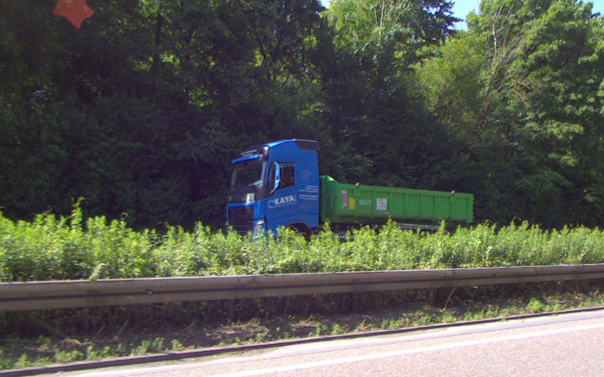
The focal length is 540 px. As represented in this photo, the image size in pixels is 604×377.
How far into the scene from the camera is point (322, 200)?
1730 cm

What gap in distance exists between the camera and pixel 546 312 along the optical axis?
9925 mm

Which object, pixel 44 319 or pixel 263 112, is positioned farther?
pixel 263 112

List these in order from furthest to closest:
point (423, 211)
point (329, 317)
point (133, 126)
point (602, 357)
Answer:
1. point (133, 126)
2. point (423, 211)
3. point (329, 317)
4. point (602, 357)

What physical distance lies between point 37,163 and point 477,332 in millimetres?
19023

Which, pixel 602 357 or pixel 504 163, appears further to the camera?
pixel 504 163

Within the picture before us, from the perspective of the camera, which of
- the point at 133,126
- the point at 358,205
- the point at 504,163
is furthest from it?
the point at 504,163

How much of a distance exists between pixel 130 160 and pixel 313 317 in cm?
1728

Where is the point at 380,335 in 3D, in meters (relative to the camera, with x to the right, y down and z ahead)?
(1.09, 1.97, 7.49)

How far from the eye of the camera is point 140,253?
278 inches

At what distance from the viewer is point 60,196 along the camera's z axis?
2158 centimetres

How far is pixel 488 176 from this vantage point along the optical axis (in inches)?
1503

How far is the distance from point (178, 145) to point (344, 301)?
58.0ft

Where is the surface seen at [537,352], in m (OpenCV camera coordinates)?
(2.85, 1.93, 6.64)

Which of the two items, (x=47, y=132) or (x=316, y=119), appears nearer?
(x=47, y=132)

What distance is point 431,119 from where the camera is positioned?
35.3m

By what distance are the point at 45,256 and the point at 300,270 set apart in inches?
141

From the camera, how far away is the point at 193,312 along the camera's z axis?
7.14m

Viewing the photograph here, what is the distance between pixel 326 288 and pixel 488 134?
101 ft

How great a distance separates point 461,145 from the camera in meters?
39.0

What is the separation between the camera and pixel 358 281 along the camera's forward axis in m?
8.36

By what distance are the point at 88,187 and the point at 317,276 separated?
56.7 ft

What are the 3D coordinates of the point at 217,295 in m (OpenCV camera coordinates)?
(-1.11, 1.36, 6.96)
